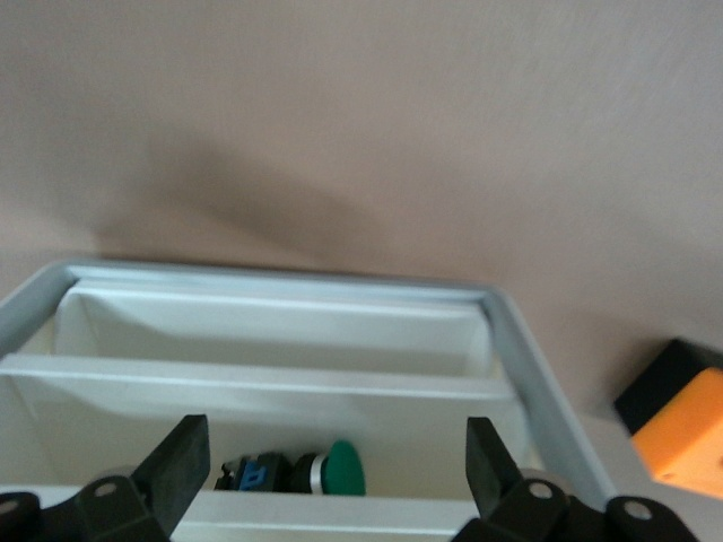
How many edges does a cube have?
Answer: 12
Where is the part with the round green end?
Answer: In a compartment of the container
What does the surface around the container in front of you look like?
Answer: Plain, smooth and light beige-grey
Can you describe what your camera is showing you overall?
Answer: I'm looking at a pale container with a grey rim, split into long compartments, with my two black gripper fingers in front of it. One compartment holds a small dark part with a blue section and a round green end. To the right, a black and orange object sits on the plain, light surface.
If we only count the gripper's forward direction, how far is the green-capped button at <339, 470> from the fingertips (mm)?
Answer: Approximately 56 mm
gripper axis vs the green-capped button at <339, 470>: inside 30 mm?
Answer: Nope
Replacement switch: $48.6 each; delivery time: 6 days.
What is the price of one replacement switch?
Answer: $48.6
